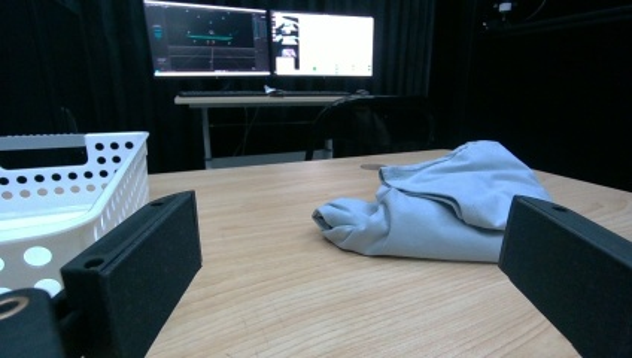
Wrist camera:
Between pixel (54, 327) and pixel (160, 188), the one more in the foreground is pixel (54, 327).
Pixel (488, 246) and pixel (137, 172) sit about 0.297 m from each other.
Seen from the camera, of pixel (488, 246) and pixel (409, 126) the further one is pixel (409, 126).
